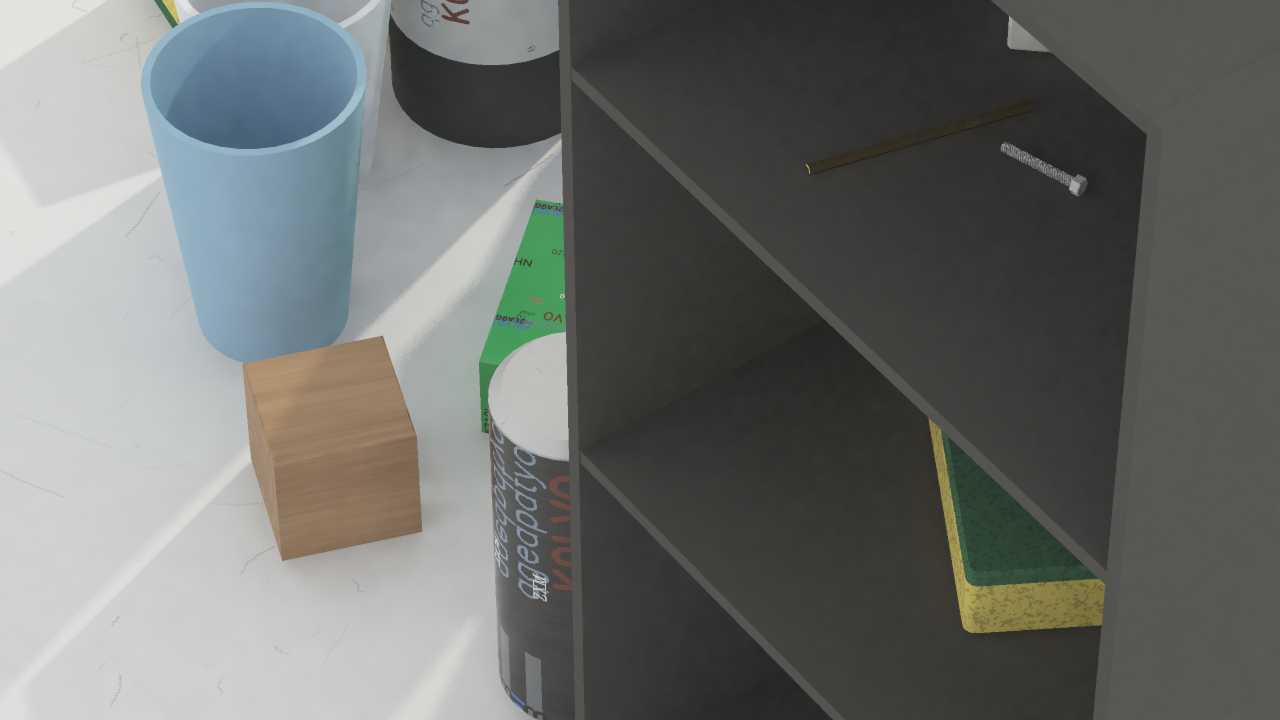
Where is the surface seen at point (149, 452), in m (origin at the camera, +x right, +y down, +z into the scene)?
(-0.163, 0.031, 1.669)

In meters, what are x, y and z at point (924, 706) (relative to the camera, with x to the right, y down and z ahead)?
(0.079, 0.096, 1.387)

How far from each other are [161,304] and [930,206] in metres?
0.475

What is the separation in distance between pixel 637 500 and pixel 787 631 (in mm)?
65

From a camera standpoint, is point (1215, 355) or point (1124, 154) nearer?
point (1215, 355)

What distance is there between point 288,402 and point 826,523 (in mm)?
251

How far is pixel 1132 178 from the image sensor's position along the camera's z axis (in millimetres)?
1314

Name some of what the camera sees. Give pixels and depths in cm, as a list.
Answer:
- bolt (1047, 169): 131.2 cm

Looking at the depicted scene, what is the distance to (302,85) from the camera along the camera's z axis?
167.5 cm

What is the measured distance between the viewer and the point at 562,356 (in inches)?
59.53

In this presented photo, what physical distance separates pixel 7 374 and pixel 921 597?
0.410m

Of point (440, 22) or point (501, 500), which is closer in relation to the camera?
point (501, 500)

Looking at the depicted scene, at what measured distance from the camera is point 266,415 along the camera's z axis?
1615 millimetres

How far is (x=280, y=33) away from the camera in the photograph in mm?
1664

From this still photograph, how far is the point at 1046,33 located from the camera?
3.709 ft

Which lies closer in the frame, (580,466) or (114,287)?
(580,466)

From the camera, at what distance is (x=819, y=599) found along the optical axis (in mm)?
1414

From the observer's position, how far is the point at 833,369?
4.844 ft
